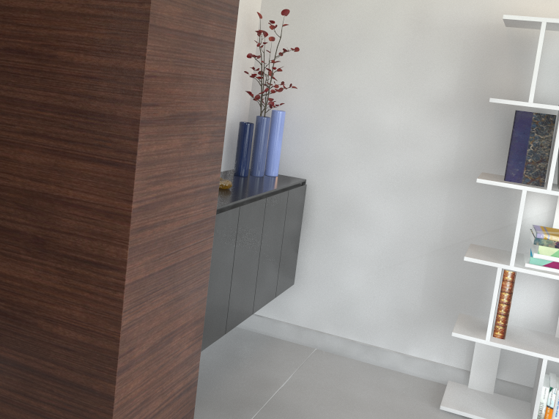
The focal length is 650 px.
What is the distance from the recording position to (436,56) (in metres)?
3.14

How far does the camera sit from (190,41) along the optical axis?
1987 millimetres

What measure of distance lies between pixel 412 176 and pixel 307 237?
0.66m

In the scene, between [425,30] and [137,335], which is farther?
[425,30]

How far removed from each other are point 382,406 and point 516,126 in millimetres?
1414

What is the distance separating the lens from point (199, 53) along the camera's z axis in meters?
2.06

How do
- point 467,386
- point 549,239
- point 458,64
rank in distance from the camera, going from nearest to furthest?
point 549,239 < point 458,64 < point 467,386

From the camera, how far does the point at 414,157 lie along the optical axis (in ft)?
10.7

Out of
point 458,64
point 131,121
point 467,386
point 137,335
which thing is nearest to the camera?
point 131,121

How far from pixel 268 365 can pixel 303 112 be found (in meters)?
1.32

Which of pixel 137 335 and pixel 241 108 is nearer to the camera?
pixel 137 335

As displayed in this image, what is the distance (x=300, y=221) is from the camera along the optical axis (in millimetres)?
3480

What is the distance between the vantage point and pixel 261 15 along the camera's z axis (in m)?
3.44

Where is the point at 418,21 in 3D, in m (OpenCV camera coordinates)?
(0.69, -0.93, 3.15)

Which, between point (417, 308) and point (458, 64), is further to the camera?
point (417, 308)

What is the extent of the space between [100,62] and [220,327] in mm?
1302

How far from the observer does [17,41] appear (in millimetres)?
1942

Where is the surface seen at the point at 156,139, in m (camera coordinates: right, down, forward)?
(-0.37, -0.21, 1.92)

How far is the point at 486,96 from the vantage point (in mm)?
3087

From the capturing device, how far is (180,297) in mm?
2265

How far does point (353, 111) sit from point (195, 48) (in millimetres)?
1460

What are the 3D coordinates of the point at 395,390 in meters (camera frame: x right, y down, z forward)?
(0.57, 0.88, 3.23)

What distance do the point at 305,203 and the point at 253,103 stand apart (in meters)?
0.62
